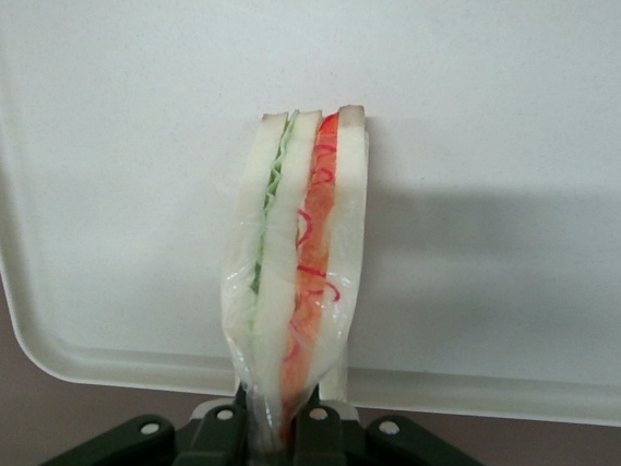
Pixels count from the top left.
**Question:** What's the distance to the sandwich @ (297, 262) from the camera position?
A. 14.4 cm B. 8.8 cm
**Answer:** A. 14.4 cm

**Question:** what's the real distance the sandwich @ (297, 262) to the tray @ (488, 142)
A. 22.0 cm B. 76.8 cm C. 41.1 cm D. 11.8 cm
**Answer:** D. 11.8 cm

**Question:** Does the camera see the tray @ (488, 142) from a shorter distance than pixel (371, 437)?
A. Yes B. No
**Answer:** B. No

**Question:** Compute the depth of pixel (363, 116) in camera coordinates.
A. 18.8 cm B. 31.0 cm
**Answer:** A. 18.8 cm

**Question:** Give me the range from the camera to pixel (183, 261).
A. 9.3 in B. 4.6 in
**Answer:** A. 9.3 in

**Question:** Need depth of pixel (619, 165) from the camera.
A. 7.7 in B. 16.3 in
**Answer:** A. 7.7 in

